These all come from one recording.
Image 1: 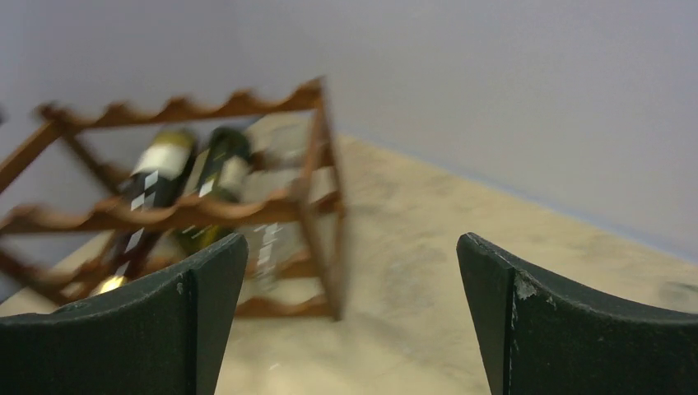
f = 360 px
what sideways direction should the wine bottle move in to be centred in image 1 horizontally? right
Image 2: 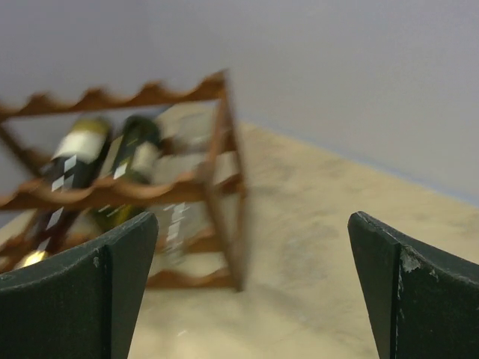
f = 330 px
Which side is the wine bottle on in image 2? left
